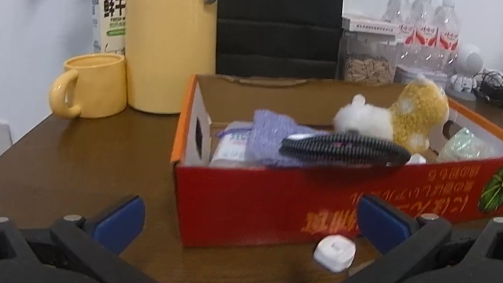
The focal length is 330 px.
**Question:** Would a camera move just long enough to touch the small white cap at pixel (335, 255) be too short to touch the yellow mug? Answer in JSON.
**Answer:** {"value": "yes"}

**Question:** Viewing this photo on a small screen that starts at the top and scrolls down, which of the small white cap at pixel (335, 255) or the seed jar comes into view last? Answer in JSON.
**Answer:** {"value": "the small white cap"}

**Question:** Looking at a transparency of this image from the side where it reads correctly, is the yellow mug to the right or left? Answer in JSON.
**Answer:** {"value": "left"}

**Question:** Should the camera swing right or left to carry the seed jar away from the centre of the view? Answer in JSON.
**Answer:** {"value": "left"}

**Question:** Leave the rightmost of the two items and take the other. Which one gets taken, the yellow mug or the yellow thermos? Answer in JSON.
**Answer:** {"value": "the yellow mug"}

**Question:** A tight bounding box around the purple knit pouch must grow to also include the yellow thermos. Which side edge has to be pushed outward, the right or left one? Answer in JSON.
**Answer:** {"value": "left"}

